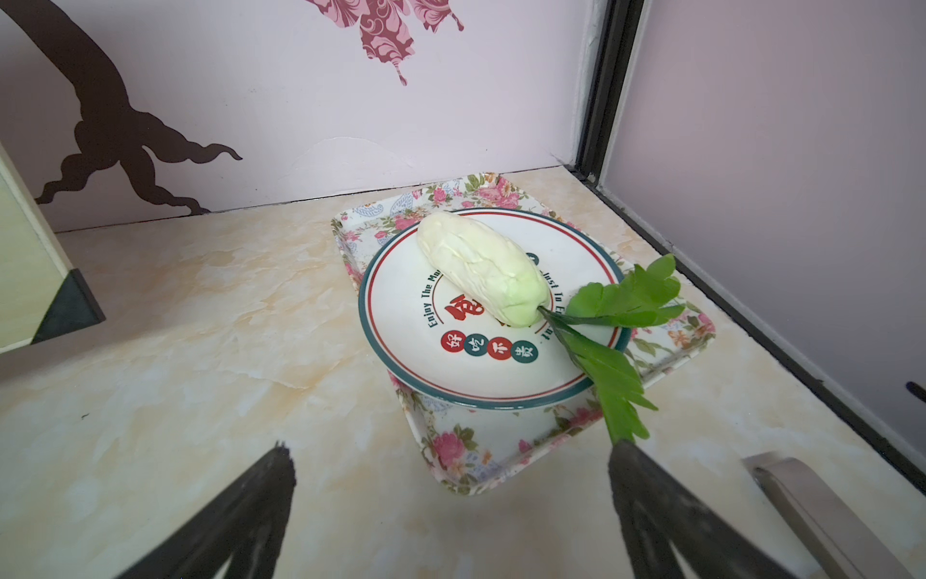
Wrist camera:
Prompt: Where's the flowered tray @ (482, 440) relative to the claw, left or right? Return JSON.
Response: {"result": "right"}

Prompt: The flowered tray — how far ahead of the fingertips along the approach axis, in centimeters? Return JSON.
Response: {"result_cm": 6.7}

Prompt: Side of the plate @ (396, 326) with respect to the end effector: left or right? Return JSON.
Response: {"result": "left"}

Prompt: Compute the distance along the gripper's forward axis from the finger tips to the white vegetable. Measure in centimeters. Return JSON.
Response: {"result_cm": 15.9}

